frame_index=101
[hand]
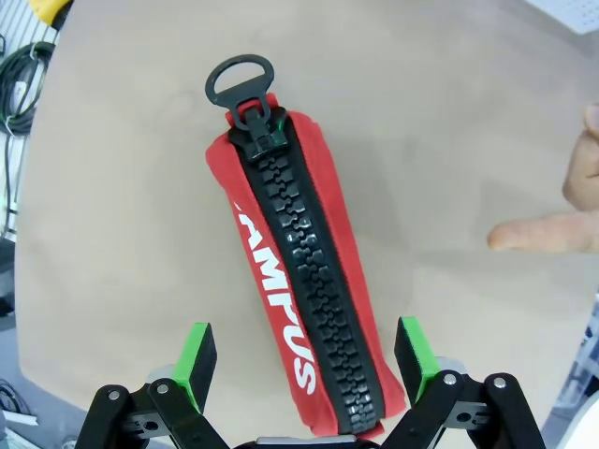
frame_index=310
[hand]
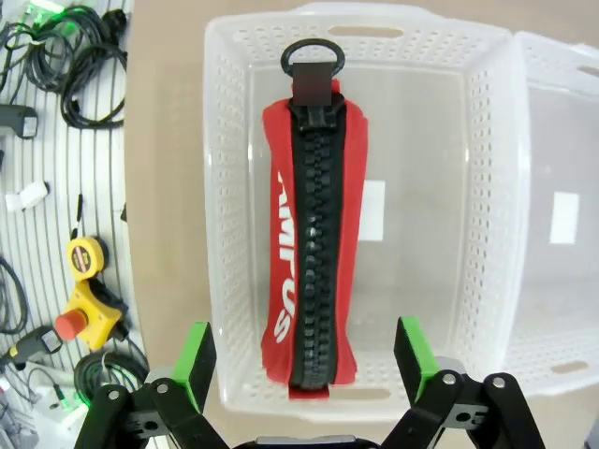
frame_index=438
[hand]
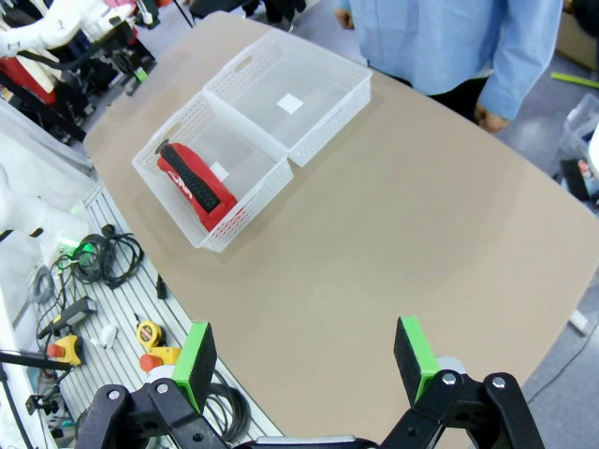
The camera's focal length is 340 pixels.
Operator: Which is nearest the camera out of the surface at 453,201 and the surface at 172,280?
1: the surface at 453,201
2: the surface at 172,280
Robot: 1
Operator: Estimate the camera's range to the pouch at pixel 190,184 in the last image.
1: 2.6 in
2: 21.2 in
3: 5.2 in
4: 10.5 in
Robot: 2
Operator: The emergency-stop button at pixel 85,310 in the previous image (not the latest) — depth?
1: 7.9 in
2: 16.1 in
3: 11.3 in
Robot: 2
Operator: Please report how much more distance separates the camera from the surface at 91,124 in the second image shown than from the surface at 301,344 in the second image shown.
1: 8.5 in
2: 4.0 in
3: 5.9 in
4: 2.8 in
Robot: 1
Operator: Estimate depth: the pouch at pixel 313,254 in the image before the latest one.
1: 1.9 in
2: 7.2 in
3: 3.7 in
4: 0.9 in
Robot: 2
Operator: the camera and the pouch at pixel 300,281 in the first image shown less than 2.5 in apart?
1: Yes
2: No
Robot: 2
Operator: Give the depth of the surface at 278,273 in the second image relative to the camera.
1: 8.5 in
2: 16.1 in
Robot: 1
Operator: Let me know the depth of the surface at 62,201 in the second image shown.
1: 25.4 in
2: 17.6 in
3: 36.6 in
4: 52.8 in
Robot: 2
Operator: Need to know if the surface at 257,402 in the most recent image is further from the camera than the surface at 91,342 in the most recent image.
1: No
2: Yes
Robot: 1
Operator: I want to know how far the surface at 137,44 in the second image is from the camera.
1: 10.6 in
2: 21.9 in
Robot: 1
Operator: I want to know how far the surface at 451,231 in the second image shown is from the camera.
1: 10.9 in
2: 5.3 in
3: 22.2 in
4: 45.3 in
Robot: 1
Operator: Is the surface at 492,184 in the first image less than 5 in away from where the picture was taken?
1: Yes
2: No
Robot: 2
